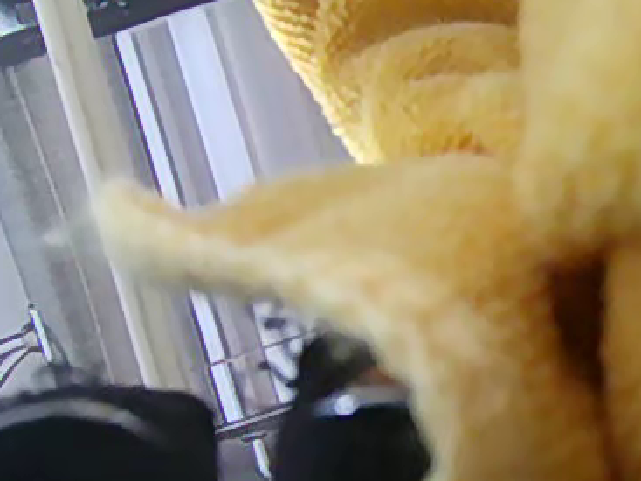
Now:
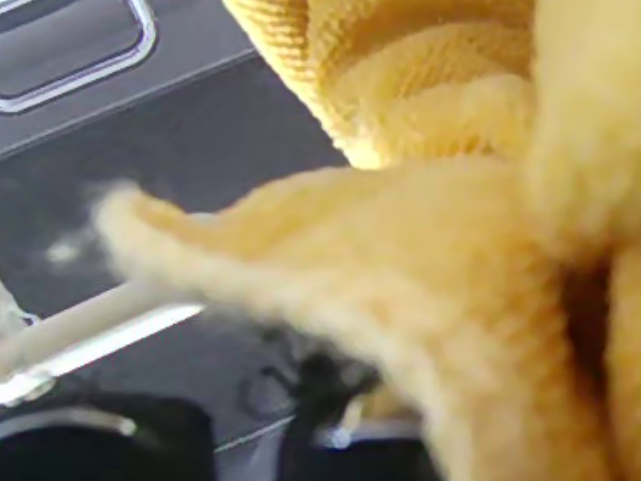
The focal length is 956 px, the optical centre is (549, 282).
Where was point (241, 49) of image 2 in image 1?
hidden
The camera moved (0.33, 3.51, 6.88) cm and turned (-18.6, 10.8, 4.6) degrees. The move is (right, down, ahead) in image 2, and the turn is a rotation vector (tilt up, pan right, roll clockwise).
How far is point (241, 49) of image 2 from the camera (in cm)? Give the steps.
Same point in image 1: hidden, so can't triangulate
Depth by eye ≈ 44.2 cm
